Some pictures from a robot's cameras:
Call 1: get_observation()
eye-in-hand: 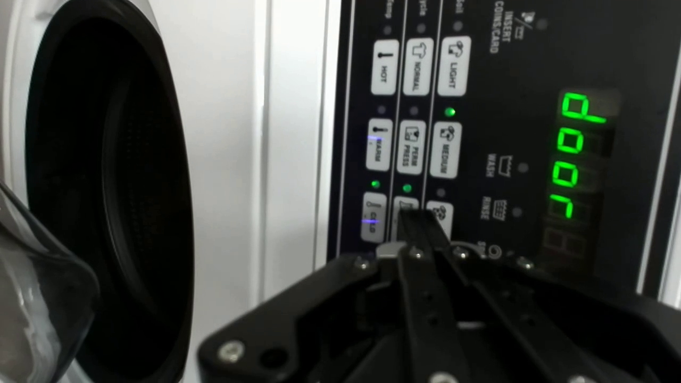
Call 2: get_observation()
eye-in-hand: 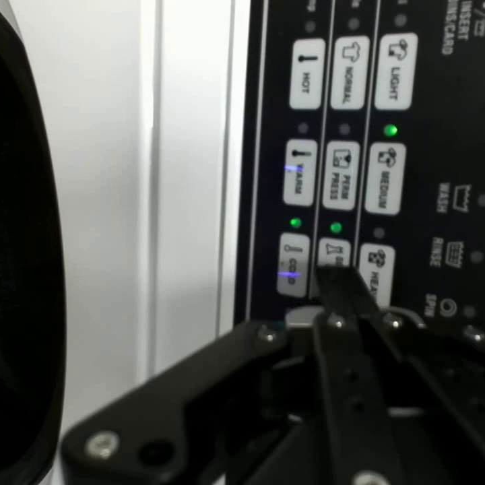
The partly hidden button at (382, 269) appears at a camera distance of 18.1 cm.
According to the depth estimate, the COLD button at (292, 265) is 20.0 cm from the camera.
